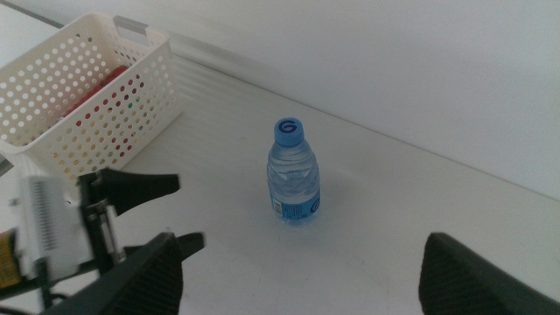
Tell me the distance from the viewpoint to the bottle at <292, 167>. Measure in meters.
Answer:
The camera is 0.437 meters from the bottle at <292, 167>.
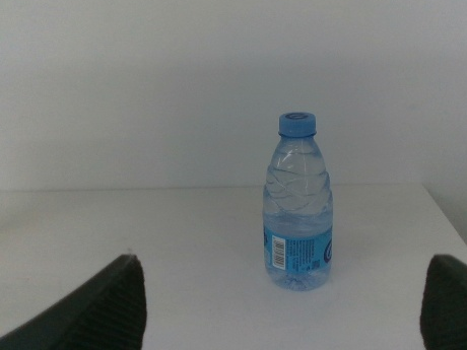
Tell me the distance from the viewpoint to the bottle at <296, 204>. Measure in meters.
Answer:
The camera is 0.395 meters from the bottle at <296, 204>.
